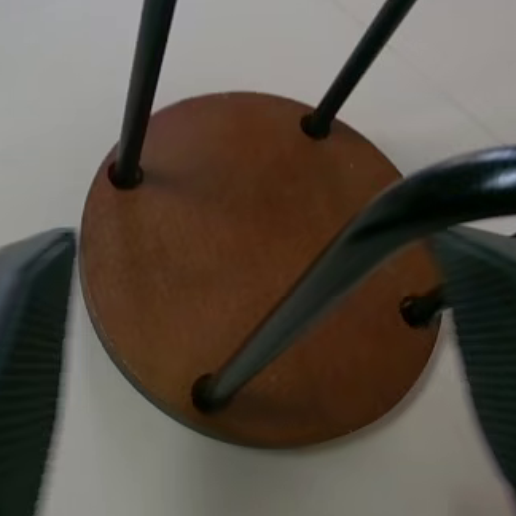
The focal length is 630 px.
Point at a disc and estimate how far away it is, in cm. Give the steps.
Location: (190, 255)
Endpoints: (188, 100), (321, 442)
Span in the image = sqrt((321 - 188)^2 + (442 - 100)^2) = 367 px
Real span: about 10.7 cm
Depth = focal length * real span / span in the image = 630 * 10.7 / 367 = 18.4 cm
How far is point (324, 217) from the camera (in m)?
0.189
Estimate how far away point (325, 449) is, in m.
0.157
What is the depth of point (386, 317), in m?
0.176
